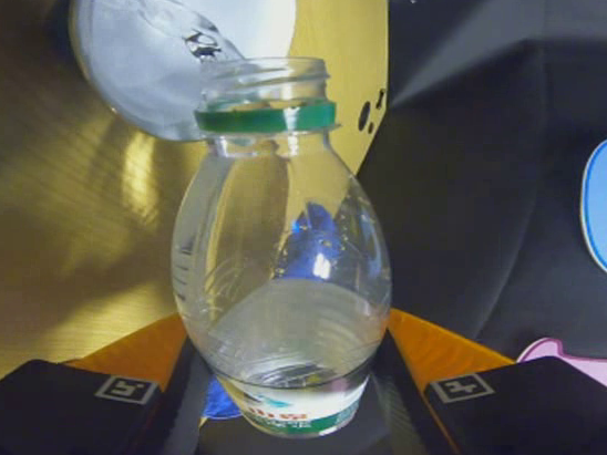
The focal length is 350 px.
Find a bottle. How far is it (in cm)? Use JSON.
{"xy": [280, 266], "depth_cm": 8.4}
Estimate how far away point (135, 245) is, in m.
0.16
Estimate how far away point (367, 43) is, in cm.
44.1
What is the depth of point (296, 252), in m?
0.08
